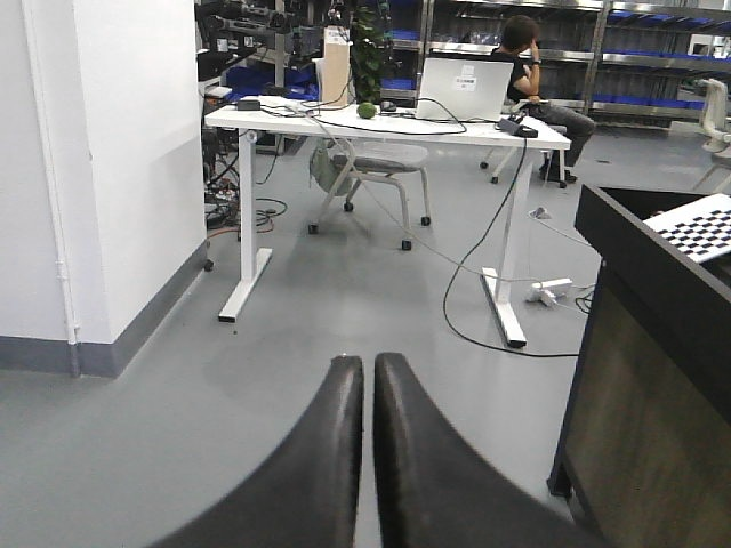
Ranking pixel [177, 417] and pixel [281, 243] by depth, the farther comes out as pixel [281, 243].
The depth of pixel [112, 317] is 1.67m.
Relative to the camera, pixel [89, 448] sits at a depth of 1.43m.
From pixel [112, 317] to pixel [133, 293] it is 0.15m.
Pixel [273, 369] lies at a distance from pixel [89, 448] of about 0.56m.
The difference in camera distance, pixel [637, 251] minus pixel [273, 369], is -0.90m.
